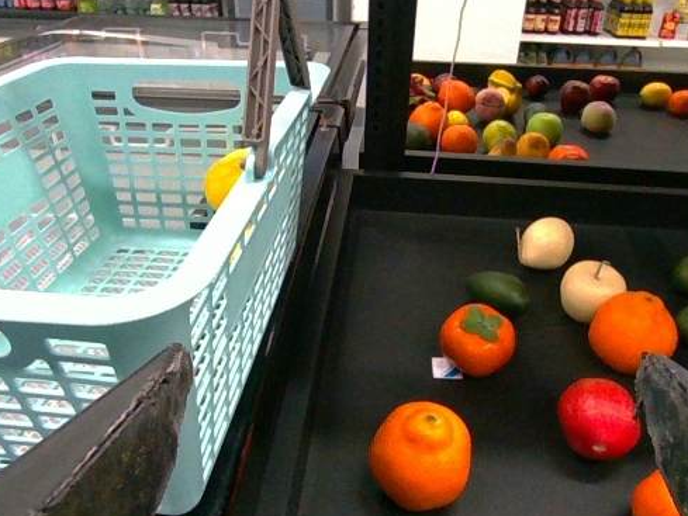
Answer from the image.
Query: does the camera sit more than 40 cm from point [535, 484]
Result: Yes.
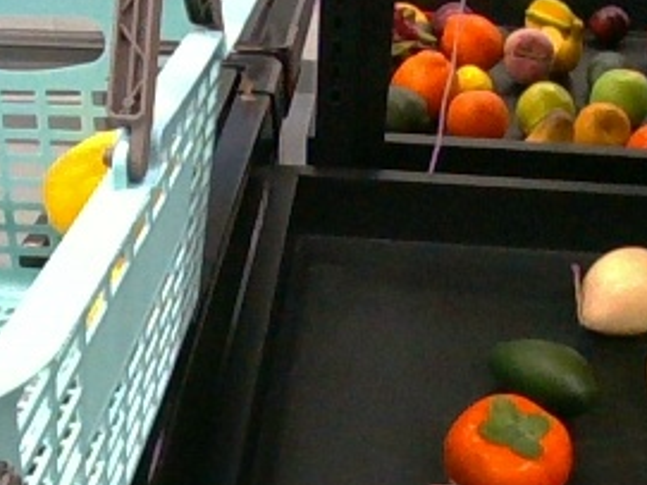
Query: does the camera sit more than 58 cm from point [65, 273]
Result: No.
